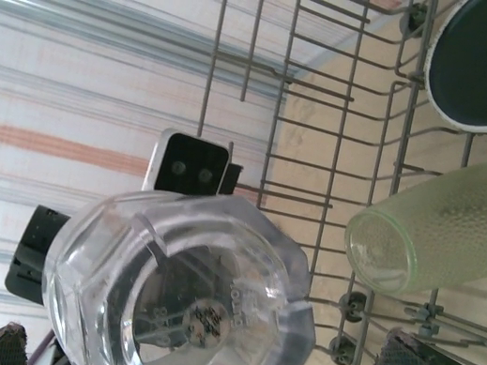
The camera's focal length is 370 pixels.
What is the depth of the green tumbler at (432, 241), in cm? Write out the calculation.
True size ≈ 6.7 cm
Edges: (417, 185), (445, 287)
Apparent size = √((445 − 417)² + (287 − 185)²) = 106 px
Distance = focal length × true size ÷ apparent size = 370 × 6.7 ÷ 106 = 23.4 cm
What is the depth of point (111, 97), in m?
0.72
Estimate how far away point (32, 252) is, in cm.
28.0
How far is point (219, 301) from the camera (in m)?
0.10
